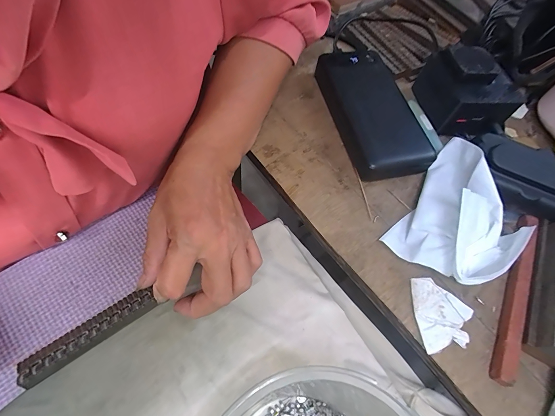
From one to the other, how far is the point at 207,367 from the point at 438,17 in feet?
1.57

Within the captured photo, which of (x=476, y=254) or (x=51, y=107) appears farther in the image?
(x=476, y=254)

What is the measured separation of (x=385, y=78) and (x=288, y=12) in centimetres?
12.9

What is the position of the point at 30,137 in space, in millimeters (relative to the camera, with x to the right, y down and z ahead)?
(-126, -36, 153)

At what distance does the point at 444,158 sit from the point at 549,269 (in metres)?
0.12

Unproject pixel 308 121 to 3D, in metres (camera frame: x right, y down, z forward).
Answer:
(0.033, -0.090, 0.313)

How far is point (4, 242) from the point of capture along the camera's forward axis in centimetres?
22.9

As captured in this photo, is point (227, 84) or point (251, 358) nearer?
point (251, 358)

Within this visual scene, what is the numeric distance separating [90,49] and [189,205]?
105mm

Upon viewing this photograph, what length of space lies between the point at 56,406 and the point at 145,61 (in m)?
0.23

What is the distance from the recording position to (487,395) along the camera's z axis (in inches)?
8.34

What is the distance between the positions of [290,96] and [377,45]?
13.7 cm

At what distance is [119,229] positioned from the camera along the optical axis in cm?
27.0

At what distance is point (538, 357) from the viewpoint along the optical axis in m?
0.22

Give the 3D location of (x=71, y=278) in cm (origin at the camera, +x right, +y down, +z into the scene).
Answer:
(-17.0, 5.8, 24.7)

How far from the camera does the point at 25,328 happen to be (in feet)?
0.75

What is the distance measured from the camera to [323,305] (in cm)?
25.2

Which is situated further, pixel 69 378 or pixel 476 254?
pixel 476 254

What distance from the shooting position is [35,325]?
22.9 centimetres

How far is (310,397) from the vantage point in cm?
22.4

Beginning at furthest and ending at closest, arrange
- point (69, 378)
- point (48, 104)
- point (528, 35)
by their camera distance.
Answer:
point (528, 35), point (69, 378), point (48, 104)

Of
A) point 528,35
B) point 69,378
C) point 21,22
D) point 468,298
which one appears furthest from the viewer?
point 528,35

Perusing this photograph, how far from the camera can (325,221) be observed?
0.26 metres
